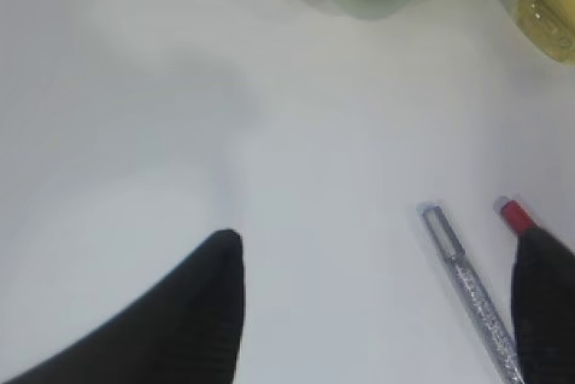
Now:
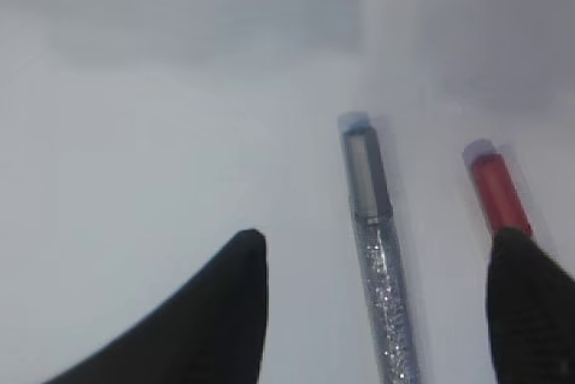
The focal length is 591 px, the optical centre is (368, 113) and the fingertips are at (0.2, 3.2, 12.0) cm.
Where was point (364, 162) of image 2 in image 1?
[438, 225]
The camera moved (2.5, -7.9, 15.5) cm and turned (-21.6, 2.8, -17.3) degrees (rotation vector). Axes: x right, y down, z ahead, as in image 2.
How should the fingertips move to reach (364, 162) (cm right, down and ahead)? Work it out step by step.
Match in image 1: (438, 225)
Lens distortion: small
Corrected for the turn = (438, 225) rotated by (21.6, -2.8, 17.3) degrees = (406, 14)
Parallax in y = 14 - 162 = -148 px
Pixels from centre = 14 - 113 = -99 px
Depth = (focal length · move down - pixels from centre · move ahead) / parallax = (591 · (-7.9) - (-99) · 15.5) / (-148) = (-4668.9 - (-1534.5)) / (-148) = -3134.4 / (-148) = 21.2 cm
Right of the camera = (x - centre x) · depth / focal length = (364 - 368) · 21.2 / 591 = -0.1 cm
Down from the camera = (y - centre y) · depth / focal length = (162 - 113) · 21.2 / 591 = 1.8 cm
From the fingertips = (right, down, depth) - fingertips = (-0.1, 1.8, 21.2) - (0.2, 3.2, 12.0) = (-0.3, -1.4, 9.2) cm
Would the fingertips close on that exact spot? no
